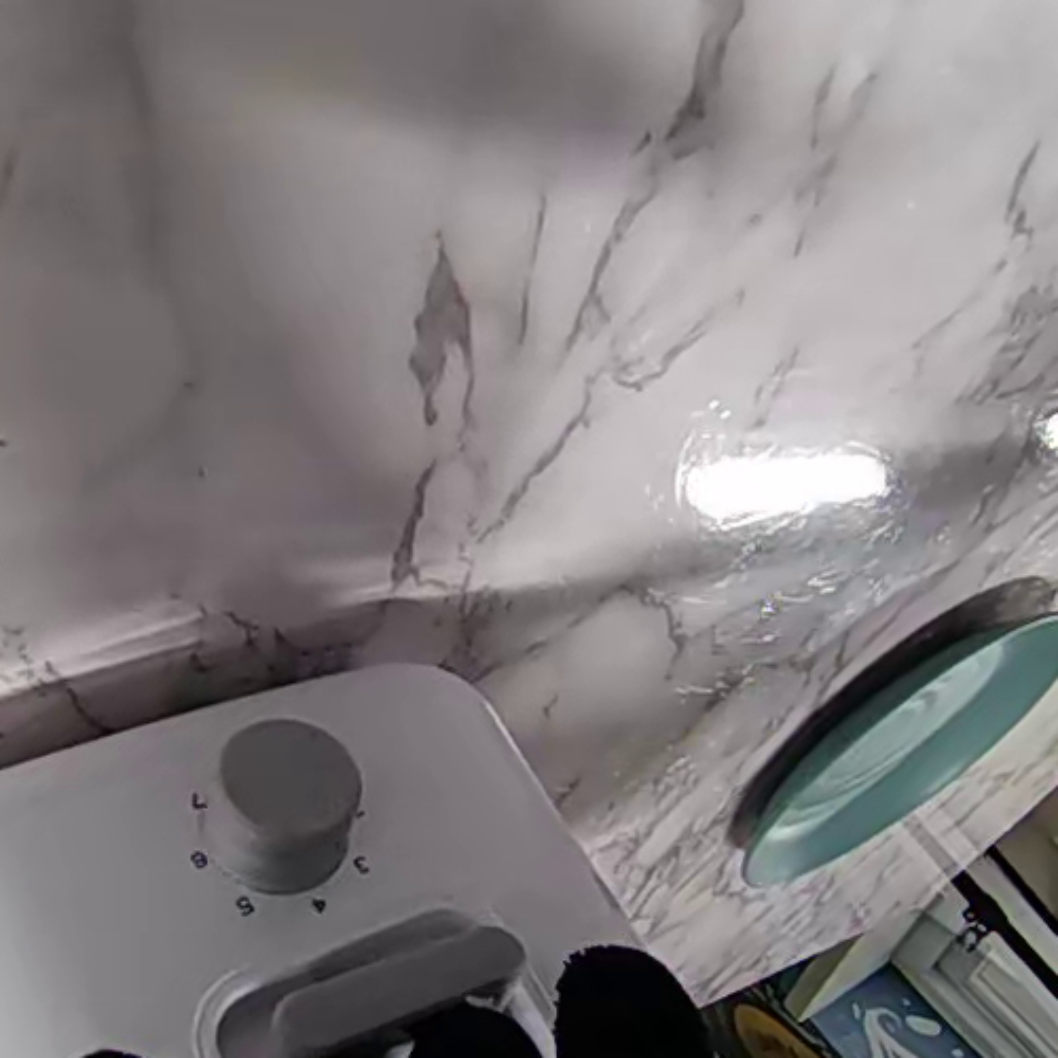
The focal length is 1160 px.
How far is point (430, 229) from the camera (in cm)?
18.3
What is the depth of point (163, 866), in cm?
19.4
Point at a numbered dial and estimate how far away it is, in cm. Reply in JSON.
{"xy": [286, 803], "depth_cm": 19.2}
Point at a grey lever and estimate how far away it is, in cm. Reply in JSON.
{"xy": [388, 987], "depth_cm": 18.4}
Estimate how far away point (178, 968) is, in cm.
18.4
